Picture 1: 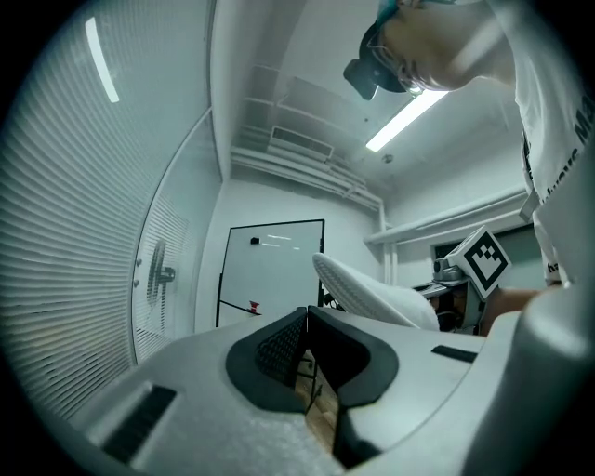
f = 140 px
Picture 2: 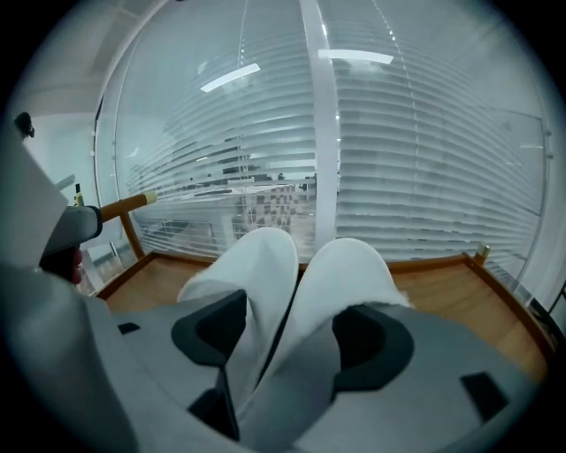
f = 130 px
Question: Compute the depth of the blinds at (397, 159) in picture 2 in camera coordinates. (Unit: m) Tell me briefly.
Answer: That's 0.18 m.

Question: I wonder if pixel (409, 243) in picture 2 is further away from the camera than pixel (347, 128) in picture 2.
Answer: Yes

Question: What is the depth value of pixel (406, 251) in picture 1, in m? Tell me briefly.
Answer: Depth: 2.27 m.

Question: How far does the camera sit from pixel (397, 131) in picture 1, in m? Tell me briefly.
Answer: Approximately 1.15 m.

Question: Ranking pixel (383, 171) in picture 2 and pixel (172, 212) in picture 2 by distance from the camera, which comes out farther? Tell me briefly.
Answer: Farther: pixel (172, 212) in picture 2

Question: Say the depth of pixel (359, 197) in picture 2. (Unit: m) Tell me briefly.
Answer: I'd estimate 0.21 m.

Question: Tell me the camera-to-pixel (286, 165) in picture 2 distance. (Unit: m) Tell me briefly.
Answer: Depth: 0.23 m.

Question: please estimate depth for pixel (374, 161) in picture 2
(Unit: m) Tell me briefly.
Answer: It's about 0.19 m away.

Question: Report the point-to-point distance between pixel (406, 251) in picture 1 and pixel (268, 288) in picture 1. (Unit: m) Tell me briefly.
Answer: Approximately 2.51 m.

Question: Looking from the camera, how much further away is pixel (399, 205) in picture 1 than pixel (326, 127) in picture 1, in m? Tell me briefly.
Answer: About 0.67 m further away.

